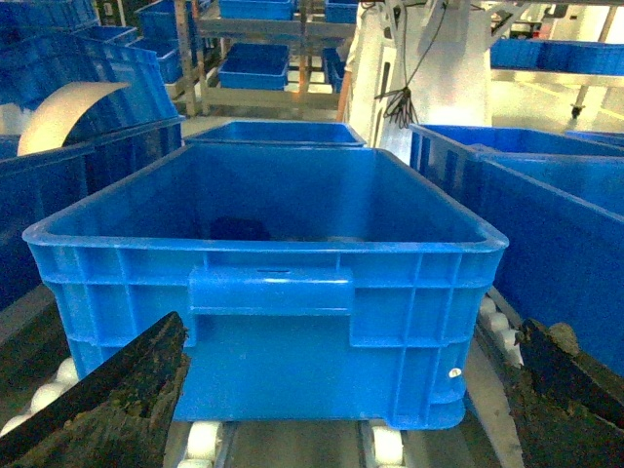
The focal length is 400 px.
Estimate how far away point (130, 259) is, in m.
0.246
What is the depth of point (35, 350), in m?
0.408
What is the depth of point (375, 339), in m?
0.280
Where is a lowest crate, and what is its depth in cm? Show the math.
Location: (336, 311)
Edge pixels: (42, 275), (485, 292)
Apparent size = sqrt((485 - 42)**2 + (292 - 275)**2) = 443 px
Real size ~ 29.4 cm
Distance = focal length * real size / apparent size = 400 * 29.4 / 443 = 26.5 cm
